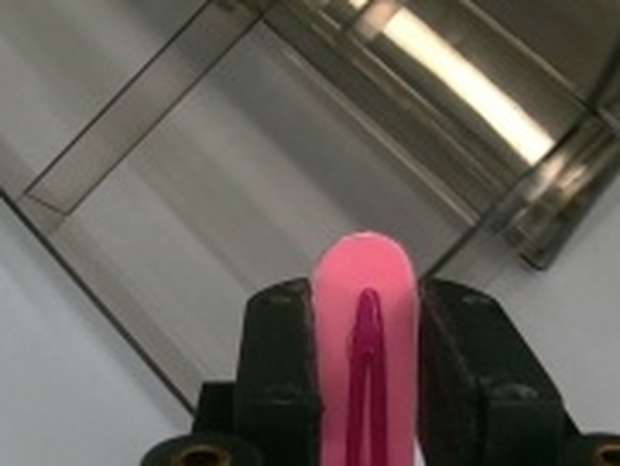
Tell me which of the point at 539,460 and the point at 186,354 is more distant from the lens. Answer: the point at 186,354
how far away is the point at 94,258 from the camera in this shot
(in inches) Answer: around 7.9 inches
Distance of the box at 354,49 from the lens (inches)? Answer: around 8.1 inches
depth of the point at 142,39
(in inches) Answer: around 8.6 inches
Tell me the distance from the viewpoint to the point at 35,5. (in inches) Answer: around 8.9 inches
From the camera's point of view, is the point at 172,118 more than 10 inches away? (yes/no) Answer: no
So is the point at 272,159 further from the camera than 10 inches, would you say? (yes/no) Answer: no
